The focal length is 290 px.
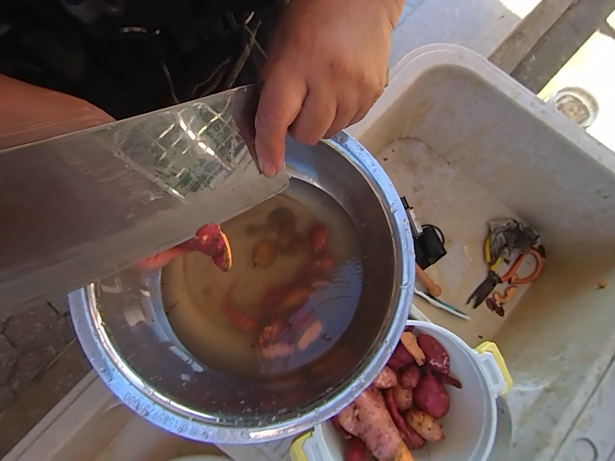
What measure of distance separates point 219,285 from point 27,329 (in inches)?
45.70

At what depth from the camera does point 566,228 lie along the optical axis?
57.5 cm

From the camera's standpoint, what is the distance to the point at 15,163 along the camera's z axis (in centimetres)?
11.0

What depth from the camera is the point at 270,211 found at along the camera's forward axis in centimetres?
40.8

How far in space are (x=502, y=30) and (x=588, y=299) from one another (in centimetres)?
153.6

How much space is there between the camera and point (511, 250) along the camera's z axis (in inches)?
23.66

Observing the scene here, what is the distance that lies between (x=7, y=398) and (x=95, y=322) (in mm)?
1236

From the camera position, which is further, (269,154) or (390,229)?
(390,229)

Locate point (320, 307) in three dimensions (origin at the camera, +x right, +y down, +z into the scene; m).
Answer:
(0.017, 0.100, 0.374)

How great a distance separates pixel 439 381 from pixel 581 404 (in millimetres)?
174

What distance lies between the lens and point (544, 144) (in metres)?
0.488

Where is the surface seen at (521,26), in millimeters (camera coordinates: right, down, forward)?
(1212, -1156, 1621)

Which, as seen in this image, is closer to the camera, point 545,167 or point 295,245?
point 295,245

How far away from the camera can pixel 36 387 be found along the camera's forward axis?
1.003 m

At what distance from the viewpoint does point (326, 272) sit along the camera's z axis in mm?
385

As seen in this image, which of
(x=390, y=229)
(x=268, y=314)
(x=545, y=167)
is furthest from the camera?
(x=545, y=167)

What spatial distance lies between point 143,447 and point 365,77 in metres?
0.709

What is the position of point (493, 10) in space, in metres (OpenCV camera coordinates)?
(0.934, -1.103, 1.436)

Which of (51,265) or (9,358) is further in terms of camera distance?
(9,358)

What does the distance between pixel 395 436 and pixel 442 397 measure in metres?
0.099

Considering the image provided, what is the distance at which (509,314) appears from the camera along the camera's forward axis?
23.45 inches

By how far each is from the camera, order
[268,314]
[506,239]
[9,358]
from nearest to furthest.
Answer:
1. [268,314]
2. [506,239]
3. [9,358]

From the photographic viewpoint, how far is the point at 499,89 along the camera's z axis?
1.576ft
